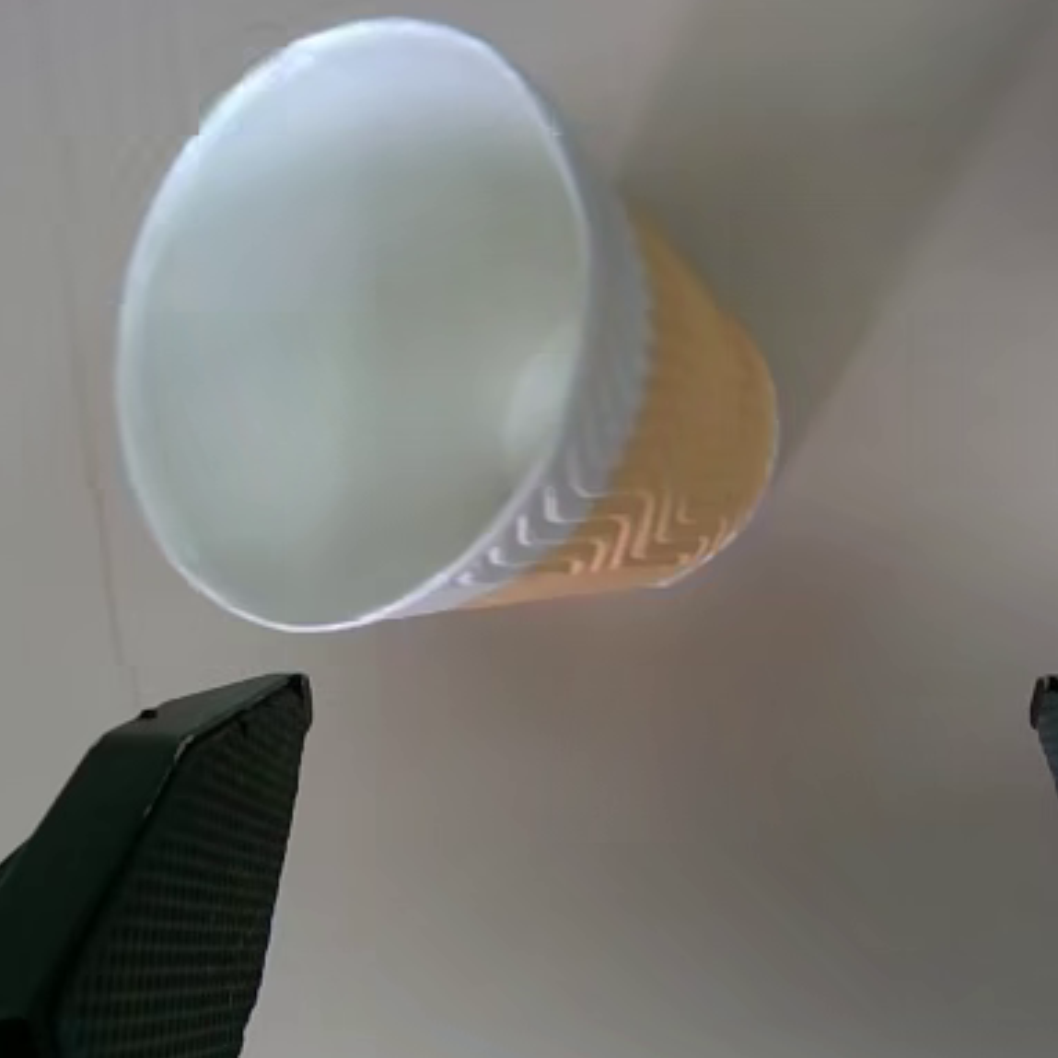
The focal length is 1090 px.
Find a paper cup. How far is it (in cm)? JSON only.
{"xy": [426, 385], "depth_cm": 17.2}
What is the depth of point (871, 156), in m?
0.173
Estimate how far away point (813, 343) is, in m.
0.178
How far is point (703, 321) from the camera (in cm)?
14.1
